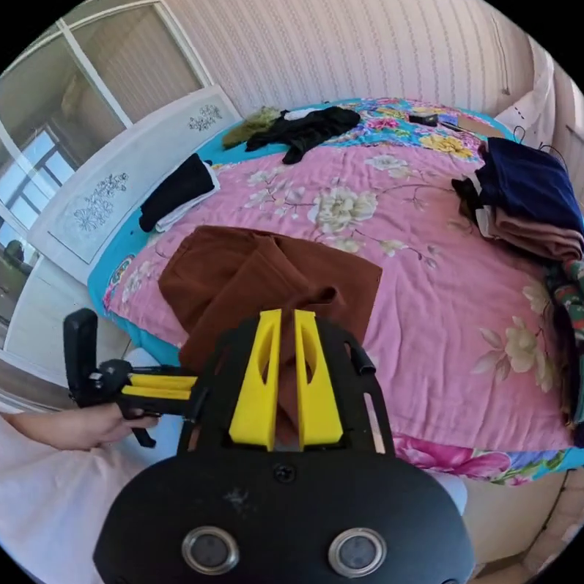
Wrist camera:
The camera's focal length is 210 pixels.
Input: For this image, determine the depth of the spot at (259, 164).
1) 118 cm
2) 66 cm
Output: 2) 66 cm
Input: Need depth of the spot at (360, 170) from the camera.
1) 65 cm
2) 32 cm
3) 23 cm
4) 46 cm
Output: 4) 46 cm
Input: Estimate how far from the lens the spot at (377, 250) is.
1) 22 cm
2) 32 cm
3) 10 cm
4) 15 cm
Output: 2) 32 cm
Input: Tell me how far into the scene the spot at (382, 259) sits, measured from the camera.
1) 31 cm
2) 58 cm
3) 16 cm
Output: 1) 31 cm
